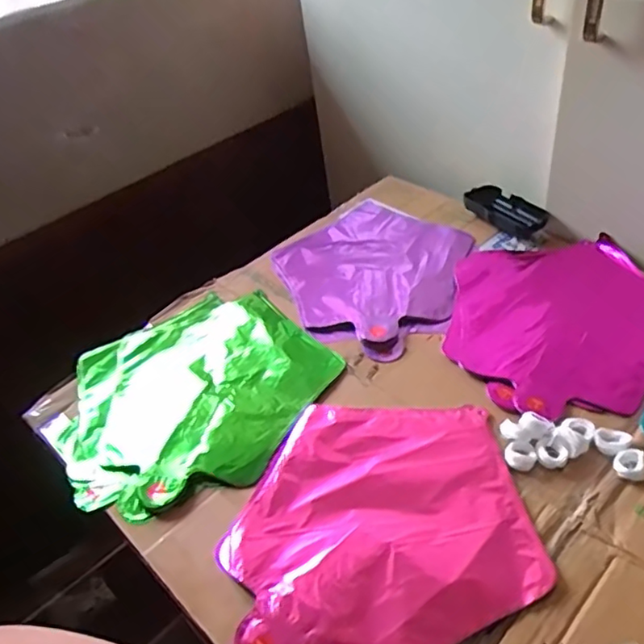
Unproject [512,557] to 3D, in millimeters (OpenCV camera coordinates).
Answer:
(140, 173, 432)

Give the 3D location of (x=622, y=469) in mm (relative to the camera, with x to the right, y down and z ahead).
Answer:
(243, 119, 473)

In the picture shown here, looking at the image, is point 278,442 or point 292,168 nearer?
point 278,442

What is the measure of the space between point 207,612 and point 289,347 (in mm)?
265

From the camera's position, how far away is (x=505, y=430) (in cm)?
50.7

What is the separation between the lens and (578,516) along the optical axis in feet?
1.490

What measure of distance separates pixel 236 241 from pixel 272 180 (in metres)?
0.130

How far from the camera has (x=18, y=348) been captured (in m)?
1.011

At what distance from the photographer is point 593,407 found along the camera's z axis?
0.525m

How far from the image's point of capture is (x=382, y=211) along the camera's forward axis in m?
0.816

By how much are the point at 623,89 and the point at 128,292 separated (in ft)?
2.623

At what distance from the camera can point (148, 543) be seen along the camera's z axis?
49.5cm

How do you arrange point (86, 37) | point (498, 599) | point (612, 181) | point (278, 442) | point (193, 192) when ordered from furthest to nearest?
point (193, 192) > point (86, 37) > point (612, 181) > point (278, 442) > point (498, 599)

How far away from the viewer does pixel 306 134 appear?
106.4 centimetres

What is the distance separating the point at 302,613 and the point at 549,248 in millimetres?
509

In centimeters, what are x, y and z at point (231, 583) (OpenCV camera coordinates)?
(-6.9, 19.9, 45.4)

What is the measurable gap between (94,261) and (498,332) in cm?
66.4

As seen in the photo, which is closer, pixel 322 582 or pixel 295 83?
pixel 322 582

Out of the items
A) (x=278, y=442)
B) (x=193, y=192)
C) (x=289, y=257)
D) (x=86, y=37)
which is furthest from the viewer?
(x=193, y=192)

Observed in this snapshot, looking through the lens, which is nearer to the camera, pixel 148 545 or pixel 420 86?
pixel 148 545

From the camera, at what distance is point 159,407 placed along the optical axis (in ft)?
2.000

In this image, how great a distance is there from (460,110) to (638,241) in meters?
0.696

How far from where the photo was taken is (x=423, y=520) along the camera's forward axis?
1.516 feet
